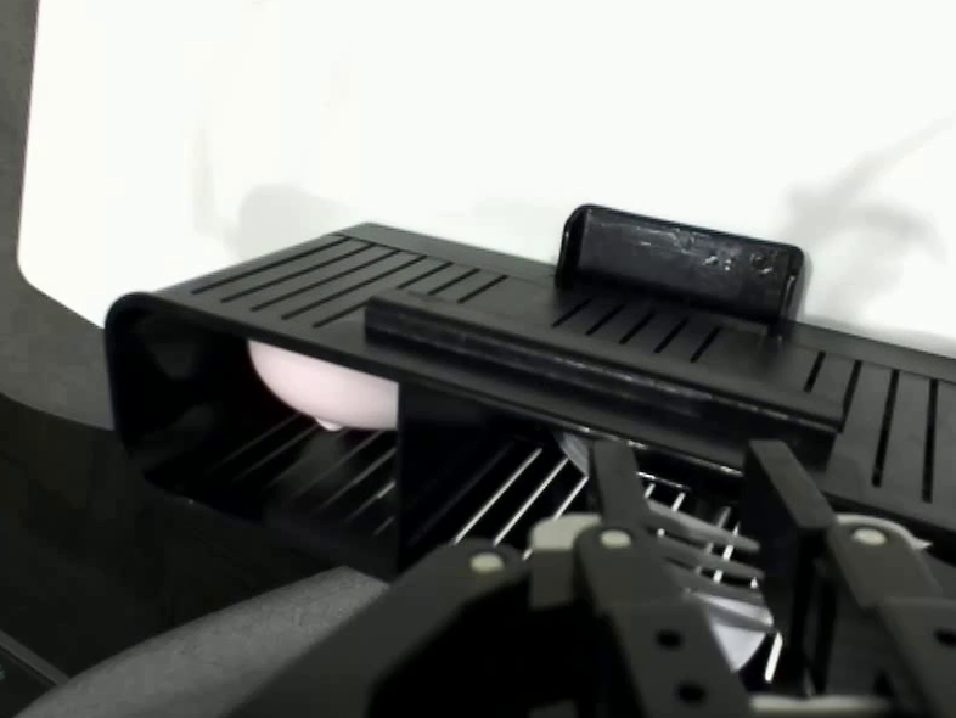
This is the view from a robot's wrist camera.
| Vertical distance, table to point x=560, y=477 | 41 mm |
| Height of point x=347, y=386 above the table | 93 mm |
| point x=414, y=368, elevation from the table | 106 mm |
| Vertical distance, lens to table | 283 mm |
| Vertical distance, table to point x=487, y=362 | 94 mm |
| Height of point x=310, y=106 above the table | 0 mm |
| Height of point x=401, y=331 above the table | 93 mm |
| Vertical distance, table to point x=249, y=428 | 72 mm |
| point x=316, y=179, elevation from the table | 0 mm |
